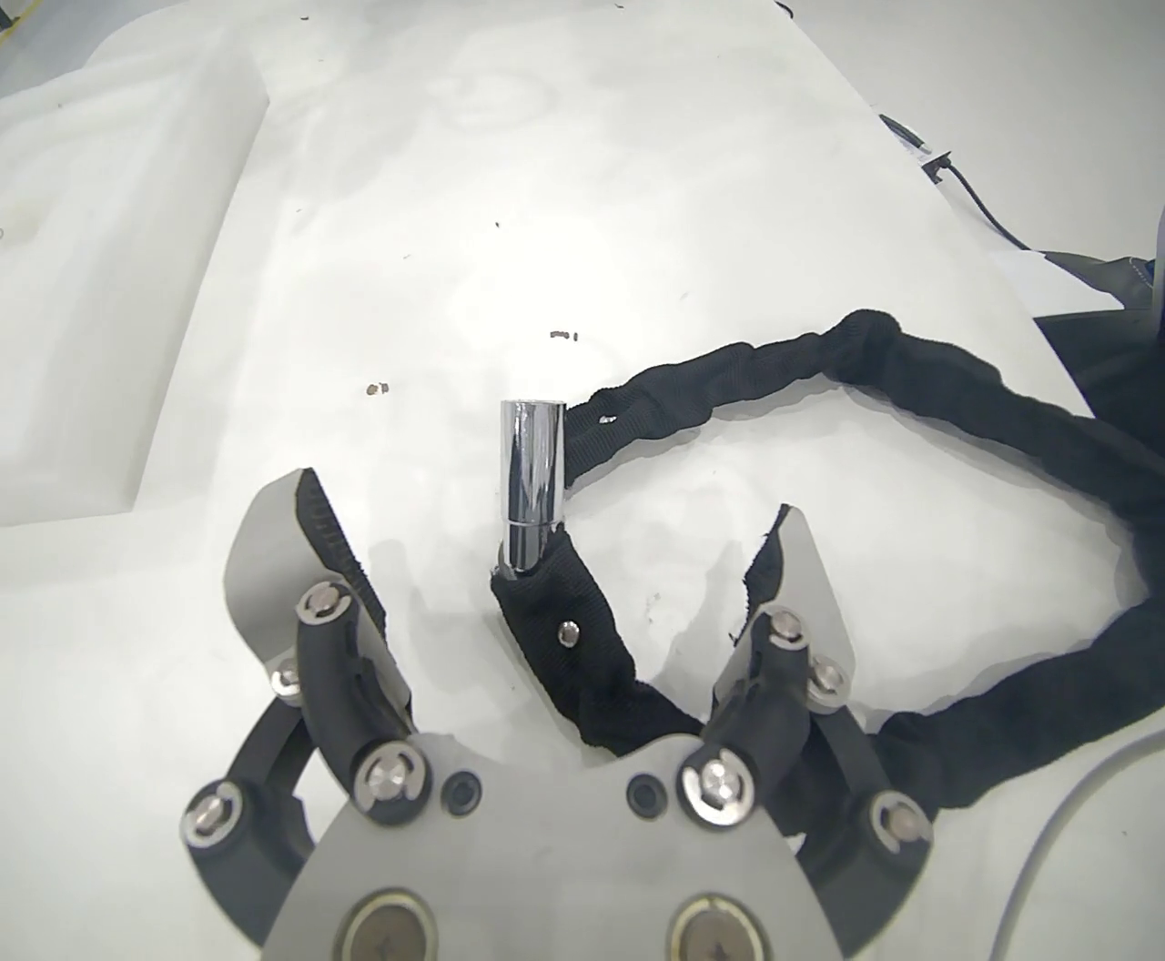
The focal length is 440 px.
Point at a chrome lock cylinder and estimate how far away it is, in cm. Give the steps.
Pixel: (534, 474)
Edges: (530, 570), (533, 400)
Apparent size = √((533 - 530)² + (570 - 400)²) = 170 px
Real size ≈ 4.7 cm
Distance = focal length × real size / apparent size = 440 × 4.7 / 170 = 12.2 cm
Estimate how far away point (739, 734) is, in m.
0.069
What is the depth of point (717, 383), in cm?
15.6
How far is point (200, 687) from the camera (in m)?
0.139
